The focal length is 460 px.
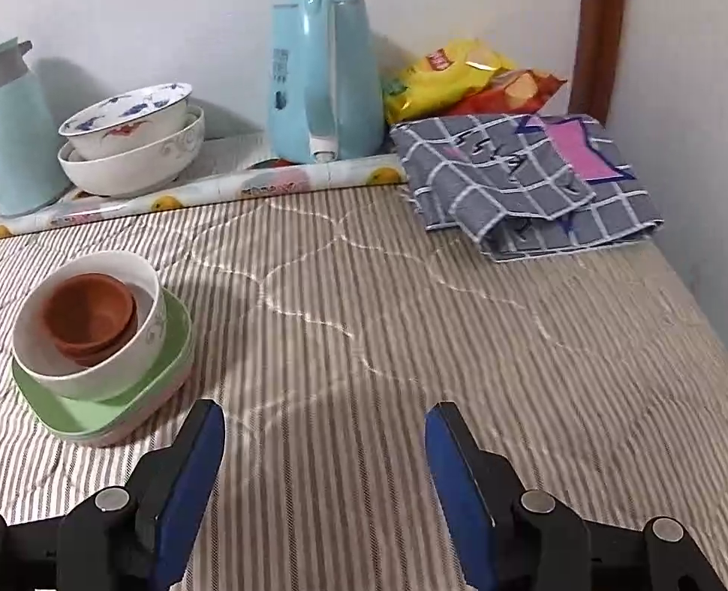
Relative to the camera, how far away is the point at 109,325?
0.304 m

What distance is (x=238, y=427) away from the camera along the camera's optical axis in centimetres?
30.4

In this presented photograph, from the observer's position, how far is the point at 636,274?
0.419 meters

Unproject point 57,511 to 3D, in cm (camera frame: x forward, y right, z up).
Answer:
(24.4, -21.1, -15.3)

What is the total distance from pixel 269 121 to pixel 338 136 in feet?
0.333

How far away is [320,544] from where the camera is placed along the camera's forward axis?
24.7 cm

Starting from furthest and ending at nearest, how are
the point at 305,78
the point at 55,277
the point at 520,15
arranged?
the point at 520,15
the point at 305,78
the point at 55,277

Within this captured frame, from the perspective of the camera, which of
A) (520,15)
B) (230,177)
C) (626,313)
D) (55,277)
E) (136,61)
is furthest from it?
(520,15)

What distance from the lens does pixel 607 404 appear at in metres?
0.312

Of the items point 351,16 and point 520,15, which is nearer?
point 351,16

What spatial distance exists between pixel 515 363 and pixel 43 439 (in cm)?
37.6

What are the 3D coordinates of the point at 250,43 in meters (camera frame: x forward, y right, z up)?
(0.562, -0.152, 0.352)

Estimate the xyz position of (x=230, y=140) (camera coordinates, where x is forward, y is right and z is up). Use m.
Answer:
(0.622, -0.190, 0.225)

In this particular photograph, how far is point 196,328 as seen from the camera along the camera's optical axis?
370 millimetres

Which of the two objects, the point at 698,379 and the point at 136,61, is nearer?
the point at 698,379

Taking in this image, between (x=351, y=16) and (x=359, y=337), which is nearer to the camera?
(x=359, y=337)

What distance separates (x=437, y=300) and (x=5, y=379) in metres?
0.400

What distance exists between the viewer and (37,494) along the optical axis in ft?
0.819

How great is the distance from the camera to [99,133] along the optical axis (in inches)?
16.89

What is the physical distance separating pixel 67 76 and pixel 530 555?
2.445 feet

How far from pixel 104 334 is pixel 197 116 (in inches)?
14.48

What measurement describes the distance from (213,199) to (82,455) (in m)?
0.314

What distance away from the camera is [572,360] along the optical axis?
345 mm
